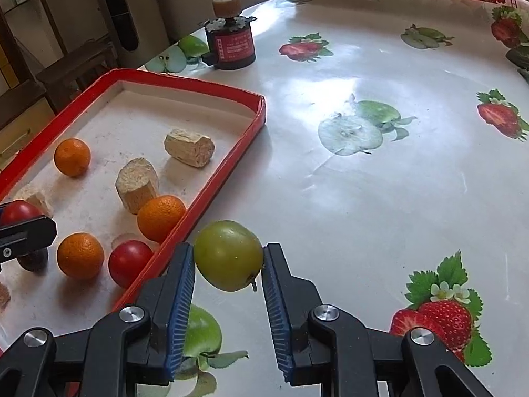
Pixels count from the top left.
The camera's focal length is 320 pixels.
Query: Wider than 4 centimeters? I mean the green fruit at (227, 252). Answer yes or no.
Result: no
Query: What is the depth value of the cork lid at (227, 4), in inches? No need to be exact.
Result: 14 inches
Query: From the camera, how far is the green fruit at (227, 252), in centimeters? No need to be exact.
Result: 11 centimeters
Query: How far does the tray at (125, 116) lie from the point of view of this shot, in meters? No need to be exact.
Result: 0.34 meters
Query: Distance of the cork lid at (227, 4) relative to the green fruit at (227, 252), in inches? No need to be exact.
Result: 13 inches
